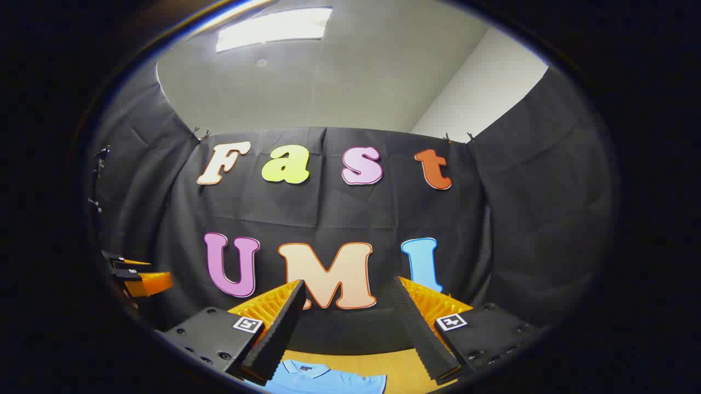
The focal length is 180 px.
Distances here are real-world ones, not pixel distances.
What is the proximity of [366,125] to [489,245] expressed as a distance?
2617 mm

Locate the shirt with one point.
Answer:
(323, 380)

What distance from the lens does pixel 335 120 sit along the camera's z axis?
2434mm

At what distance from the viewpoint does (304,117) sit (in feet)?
7.415

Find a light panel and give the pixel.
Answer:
(274,27)

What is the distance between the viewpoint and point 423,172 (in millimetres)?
845

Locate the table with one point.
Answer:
(377, 364)

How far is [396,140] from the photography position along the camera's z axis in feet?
3.114

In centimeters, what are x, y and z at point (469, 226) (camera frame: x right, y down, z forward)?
(58.5, 14.2, 71.1)

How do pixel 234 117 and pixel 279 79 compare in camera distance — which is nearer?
pixel 279 79

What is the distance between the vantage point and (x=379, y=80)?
178.6cm

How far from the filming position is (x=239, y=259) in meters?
0.525

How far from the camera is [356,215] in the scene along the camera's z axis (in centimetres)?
69.6

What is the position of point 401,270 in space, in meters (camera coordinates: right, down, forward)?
(0.193, 0.298, 0.597)

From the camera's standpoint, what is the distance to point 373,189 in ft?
2.528

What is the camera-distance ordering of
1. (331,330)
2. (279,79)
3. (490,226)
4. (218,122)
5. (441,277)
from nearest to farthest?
(331,330), (441,277), (490,226), (279,79), (218,122)

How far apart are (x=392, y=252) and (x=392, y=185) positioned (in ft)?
1.124

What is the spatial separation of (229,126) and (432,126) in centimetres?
312.9

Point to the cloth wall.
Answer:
(519, 219)

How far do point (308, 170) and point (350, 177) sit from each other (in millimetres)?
192

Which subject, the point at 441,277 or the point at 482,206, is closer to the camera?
the point at 441,277
